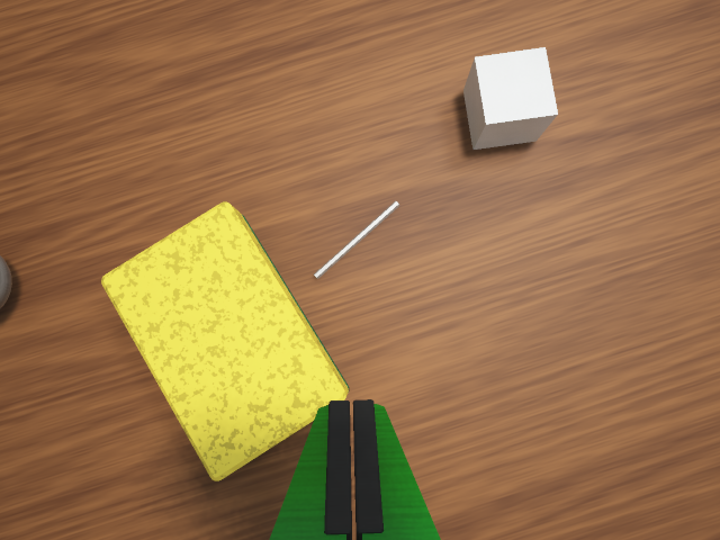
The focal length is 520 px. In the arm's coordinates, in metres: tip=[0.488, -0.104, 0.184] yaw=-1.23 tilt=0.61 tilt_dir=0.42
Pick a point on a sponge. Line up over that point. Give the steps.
Sponge: at (224, 339)
Where the gripper would land if it went straight down: (362, 379)
Error right in the picture: about -0.059 m
Error up in the picture: about 0.020 m
Picture right, in the arm's axes = (cos(yaw), sin(yaw)) = (cos(-1.23), sin(-1.23)) = (0.334, -0.942)
Picture up, in the arm's axes = (-sin(yaw), cos(yaw)) = (0.942, 0.334)
Move = error right * picture right + error up * picture up = -0.059 * (0.334, -0.942) + 0.020 * (0.942, 0.334) = (-0.001, 0.062) m
New position = tip + move = (0.488, -0.104) + (-0.001, 0.062) = (0.487, -0.042) m
Distance to move = sqrt((-0.001)^2 + 0.062^2) = 0.062 m
Lined up to begin with (within 0.02 m)? 0.062 >= 0.02, so no
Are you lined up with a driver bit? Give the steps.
Driver bit: at (357, 240)
Where the gripper would land if it went straight down: (362, 379)
Error right in the picture: about -0.002 m
Error up in the picture: about 0.066 m
Picture right, in the arm's axes = (cos(yaw), sin(yaw)) = (cos(-1.23), sin(-1.23)) = (0.334, -0.942)
Picture up, in the arm's axes = (-sin(yaw), cos(yaw)) = (0.942, 0.334)
Move = error right * picture right + error up * picture up = -0.002 * (0.334, -0.942) + 0.066 * (0.942, 0.334) = (0.062, 0.024) m
New position = tip + move = (0.488, -0.104) + (0.062, 0.024) = (0.550, -0.080) m
Distance to move = sqrt(0.062^2 + 0.024^2) = 0.066 m
Lined up (within 0.02 m)? 0.066 >= 0.02, so no
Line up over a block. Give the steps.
Block: at (509, 98)
Where the gripper would land if it went straight down: (362, 379)
Error right in the picture: about 0.068 m
Error up in the picture: about 0.123 m
Picture right, in the arm's axes = (cos(yaw), sin(yaw)) = (cos(-1.23), sin(-1.23)) = (0.334, -0.942)
Picture up, in the arm's axes = (-sin(yaw), cos(yaw)) = (0.942, 0.334)
Move = error right * picture right + error up * picture up = 0.068 * (0.334, -0.942) + 0.123 * (0.942, 0.334) = (0.139, -0.023) m
New position = tip + move = (0.488, -0.104) + (0.139, -0.023) = (0.627, -0.127) m
Distance to move = sqrt(0.139^2 + (-0.023)^2) = 0.141 m
Lined up to begin with (within 0.02 m)? 0.141 >= 0.02, so no
